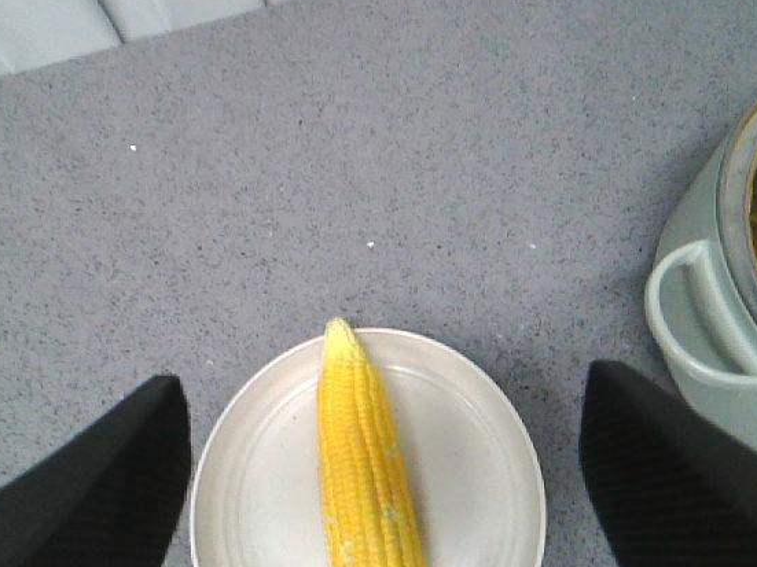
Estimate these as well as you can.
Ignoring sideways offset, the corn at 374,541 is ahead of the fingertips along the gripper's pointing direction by 16.6 cm.
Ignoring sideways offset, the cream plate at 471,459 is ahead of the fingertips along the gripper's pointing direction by 22.3 cm.
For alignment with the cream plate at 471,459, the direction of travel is right.
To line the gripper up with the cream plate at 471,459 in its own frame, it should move 5.7 cm to the right and 19.3 cm down.
